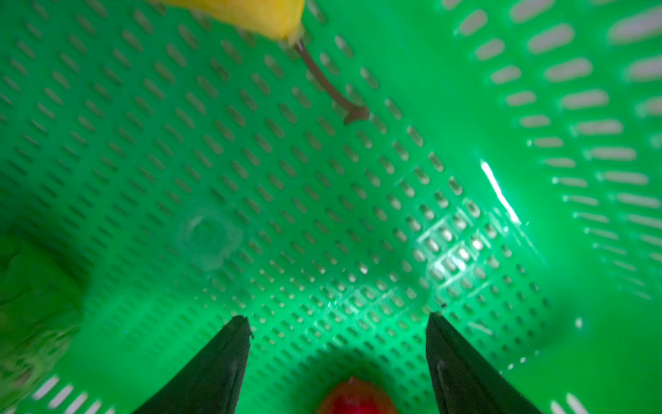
Q1. Find the gripper displacement, left-right and up-down in the camera view, that aligns it with the stem.
A) 0.009 meters to the right; 0.076 meters up
B) 0.009 meters to the right; 0.076 meters down
A1. A) 0.009 meters to the right; 0.076 meters up

Q2. Distance the end effector must still advance to draw even with the stem?
A) 0.019 meters
B) 0.031 meters
A2. A) 0.019 meters

